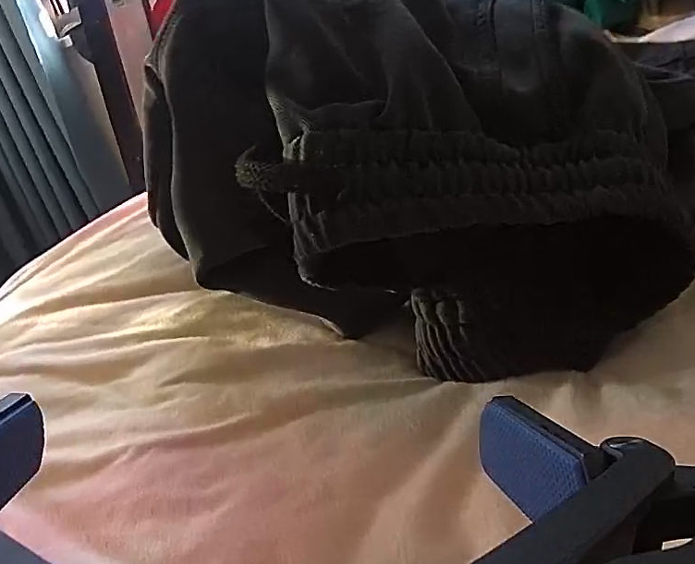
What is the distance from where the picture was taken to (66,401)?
0.387 meters

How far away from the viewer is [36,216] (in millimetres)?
1723

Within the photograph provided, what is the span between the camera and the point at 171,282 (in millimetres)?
479

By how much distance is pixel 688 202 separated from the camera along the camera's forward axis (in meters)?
0.340

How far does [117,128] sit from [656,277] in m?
0.857

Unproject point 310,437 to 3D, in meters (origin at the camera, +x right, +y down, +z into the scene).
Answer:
(-0.016, 0.070, 0.306)

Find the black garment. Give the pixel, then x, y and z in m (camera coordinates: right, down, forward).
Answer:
(441,148), at (0.038, -0.053, 0.270)

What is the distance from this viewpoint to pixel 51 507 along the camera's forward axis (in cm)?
30.4

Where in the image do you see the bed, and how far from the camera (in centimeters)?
[220, 389], 35.6 centimeters

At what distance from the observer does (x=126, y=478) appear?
30.5 cm

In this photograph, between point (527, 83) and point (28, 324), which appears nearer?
point (527, 83)

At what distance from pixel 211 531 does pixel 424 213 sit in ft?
0.499

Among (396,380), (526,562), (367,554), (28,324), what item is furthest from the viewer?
(28,324)

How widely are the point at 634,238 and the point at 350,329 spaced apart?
15.6 centimetres

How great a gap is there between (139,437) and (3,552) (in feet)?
0.914

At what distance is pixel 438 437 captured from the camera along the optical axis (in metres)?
0.286

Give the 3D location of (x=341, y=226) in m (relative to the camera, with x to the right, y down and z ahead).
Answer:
(-0.002, -0.021, 0.261)

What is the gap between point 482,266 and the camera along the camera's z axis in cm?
28.3

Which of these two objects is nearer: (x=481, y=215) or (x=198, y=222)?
(x=481, y=215)
